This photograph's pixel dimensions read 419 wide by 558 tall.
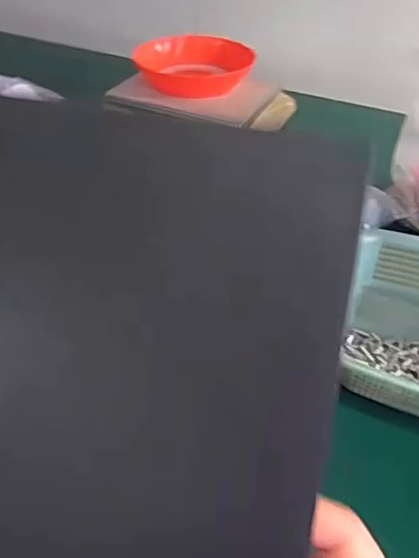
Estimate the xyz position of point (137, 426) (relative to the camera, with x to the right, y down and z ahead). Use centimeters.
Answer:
(-9.7, 19.0, 75.4)

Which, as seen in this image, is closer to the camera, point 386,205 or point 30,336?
point 30,336

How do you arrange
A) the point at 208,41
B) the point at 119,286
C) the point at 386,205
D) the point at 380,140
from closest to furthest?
the point at 119,286 → the point at 386,205 → the point at 208,41 → the point at 380,140

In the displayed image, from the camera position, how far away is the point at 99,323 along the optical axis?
748mm

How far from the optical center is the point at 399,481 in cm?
53.0

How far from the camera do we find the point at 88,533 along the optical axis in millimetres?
704

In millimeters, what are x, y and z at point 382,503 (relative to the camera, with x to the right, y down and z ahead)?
(151, 196, 531)

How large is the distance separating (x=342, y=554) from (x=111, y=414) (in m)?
0.549

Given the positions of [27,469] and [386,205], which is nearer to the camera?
[27,469]

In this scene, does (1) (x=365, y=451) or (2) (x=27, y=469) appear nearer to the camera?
(1) (x=365, y=451)

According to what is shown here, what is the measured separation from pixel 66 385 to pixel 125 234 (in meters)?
0.211

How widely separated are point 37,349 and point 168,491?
0.820 feet

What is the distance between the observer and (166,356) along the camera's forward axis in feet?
2.553

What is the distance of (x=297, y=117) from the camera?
45.06 inches

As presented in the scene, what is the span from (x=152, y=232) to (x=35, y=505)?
1.196 feet

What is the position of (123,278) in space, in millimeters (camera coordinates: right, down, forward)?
(-119, -3, 763)

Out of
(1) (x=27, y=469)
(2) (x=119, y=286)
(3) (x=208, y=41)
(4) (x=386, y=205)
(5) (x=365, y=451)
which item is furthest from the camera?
(3) (x=208, y=41)

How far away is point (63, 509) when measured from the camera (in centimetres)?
70.1

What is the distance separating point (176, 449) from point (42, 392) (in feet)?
0.635

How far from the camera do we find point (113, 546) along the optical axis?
2.334 feet

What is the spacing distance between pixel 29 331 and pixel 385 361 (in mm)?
421

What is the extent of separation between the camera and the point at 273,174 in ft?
3.958

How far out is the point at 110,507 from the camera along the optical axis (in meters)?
0.723
